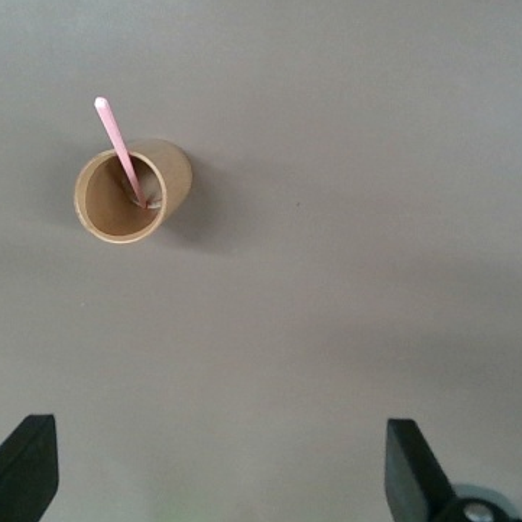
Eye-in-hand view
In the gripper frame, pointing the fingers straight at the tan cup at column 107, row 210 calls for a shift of 13cm left and 4cm up.
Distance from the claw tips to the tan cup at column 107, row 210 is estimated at 37cm.
